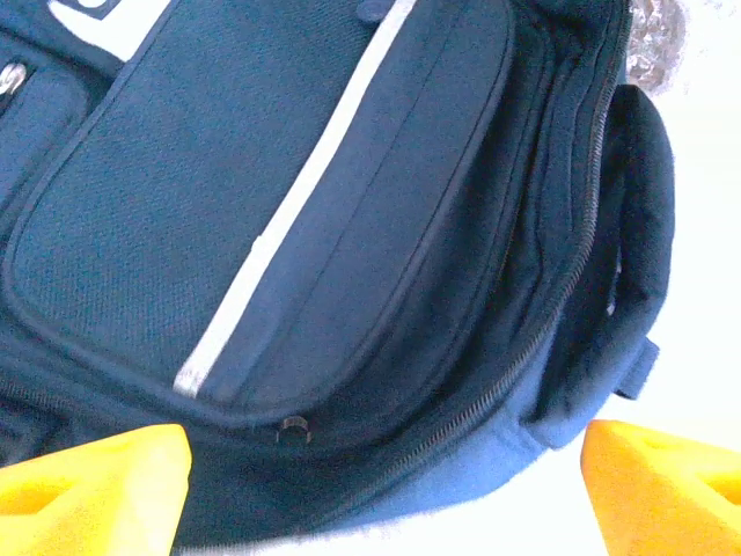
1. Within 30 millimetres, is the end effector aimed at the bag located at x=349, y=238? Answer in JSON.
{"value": true}
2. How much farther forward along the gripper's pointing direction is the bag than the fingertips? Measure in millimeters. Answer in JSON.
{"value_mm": 93}
